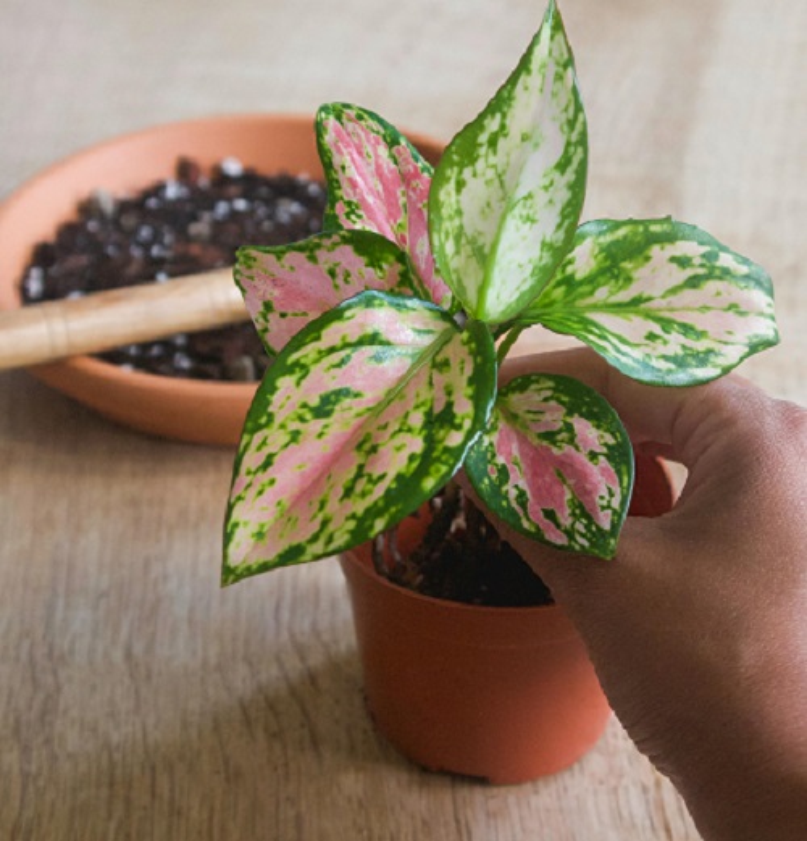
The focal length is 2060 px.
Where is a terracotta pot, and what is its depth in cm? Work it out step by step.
Location: (480, 673)
Edges: (363, 673), (593, 670)
Apparent size = sqrt((593 - 363)^2 + (673 - 670)^2) = 230 px
True size: about 6.9 cm
Distance from the camera = focal length * true size / apparent size = 2060 * 6.9 / 230 = 61.8 cm
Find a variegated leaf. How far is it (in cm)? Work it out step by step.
Location: (355, 428)
Edges: (223, 580), (455, 325)
Apparent size = sqrt((455 - 223)^2 + (580 - 325)^2) = 345 px
True size: about 8.1 cm
Distance from the camera = focal length * true size / apparent size = 2060 * 8.1 / 345 = 48.4 cm
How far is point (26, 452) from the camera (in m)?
0.779
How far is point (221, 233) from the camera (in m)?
0.858
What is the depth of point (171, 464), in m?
0.776
